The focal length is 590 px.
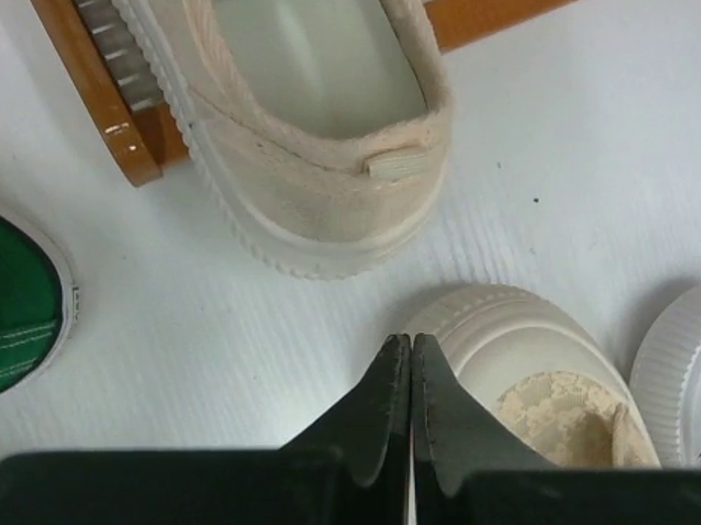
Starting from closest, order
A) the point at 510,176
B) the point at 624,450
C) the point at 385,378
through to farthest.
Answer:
the point at 385,378, the point at 624,450, the point at 510,176

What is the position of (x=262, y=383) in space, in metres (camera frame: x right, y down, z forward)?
(-0.035, 0.049, 0.242)

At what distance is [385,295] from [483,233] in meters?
0.053

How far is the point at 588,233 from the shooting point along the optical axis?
269 mm

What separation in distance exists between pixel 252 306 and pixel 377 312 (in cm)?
5.2

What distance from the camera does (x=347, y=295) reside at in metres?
0.249

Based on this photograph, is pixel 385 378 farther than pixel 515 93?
No

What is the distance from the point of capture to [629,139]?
0.898 feet

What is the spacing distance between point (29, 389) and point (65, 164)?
0.276 feet

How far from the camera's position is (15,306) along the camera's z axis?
0.592 ft

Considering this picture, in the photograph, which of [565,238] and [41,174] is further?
[565,238]

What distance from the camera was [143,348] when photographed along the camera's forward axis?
234 mm

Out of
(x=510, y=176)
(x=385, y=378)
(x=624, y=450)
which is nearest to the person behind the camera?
(x=385, y=378)

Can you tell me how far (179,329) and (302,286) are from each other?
0.050 meters

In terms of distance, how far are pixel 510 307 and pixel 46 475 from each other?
0.204m

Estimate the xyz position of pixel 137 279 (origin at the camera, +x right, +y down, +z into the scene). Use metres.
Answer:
(-0.081, 0.007, 0.234)

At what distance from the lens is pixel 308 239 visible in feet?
0.587

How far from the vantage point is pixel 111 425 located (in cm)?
23.2

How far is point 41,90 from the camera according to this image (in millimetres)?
228

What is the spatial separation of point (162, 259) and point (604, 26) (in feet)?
0.739

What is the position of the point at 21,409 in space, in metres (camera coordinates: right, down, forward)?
(-0.120, 0.054, 0.226)

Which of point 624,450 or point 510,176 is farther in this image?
point 510,176

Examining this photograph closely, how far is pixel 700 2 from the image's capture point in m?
0.281
